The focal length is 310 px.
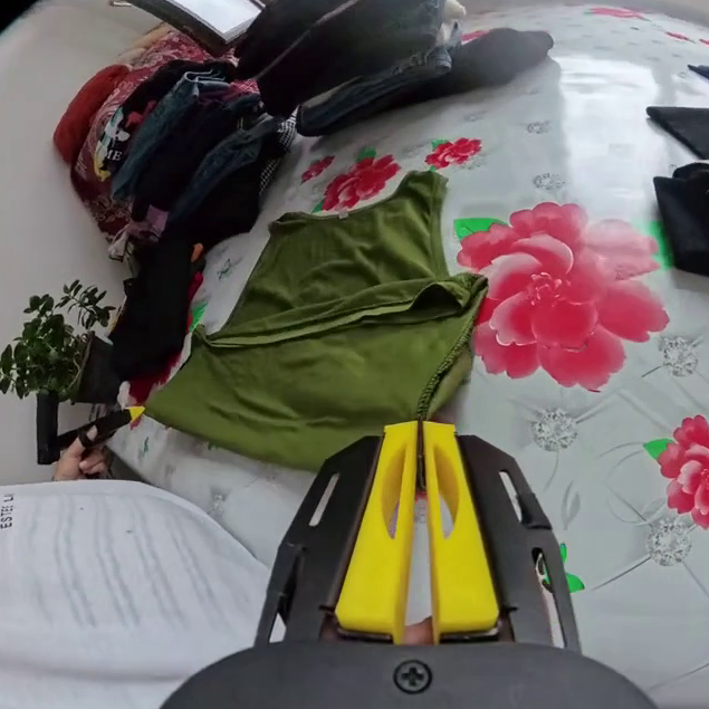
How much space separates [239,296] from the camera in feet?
2.211

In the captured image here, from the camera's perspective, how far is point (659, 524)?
150mm

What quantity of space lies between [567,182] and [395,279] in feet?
0.899

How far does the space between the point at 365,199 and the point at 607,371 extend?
0.493m

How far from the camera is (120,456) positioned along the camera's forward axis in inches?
35.78

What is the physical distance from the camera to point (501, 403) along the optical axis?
279 mm

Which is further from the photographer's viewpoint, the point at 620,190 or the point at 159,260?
the point at 159,260

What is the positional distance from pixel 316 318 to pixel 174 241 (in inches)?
27.78

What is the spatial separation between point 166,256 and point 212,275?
0.174 metres

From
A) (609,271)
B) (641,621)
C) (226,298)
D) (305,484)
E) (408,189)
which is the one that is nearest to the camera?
(641,621)

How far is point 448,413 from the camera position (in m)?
0.305

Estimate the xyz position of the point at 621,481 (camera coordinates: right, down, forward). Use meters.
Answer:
(0.223, 0.094, 0.186)

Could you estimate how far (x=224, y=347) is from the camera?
56.1 centimetres

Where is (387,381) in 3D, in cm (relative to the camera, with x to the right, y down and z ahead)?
(3.7, 2.9, 34.9)

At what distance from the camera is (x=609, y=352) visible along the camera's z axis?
0.237 meters

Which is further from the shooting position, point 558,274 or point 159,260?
point 159,260

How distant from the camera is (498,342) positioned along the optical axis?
0.307m

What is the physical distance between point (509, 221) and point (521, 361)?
0.198 m

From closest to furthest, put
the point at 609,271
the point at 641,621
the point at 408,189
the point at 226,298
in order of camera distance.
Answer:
the point at 641,621 < the point at 609,271 < the point at 408,189 < the point at 226,298

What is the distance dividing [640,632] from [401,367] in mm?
355

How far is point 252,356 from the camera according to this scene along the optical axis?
1.678 feet

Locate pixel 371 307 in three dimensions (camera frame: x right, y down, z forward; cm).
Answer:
(2.1, -6.1, 41.1)
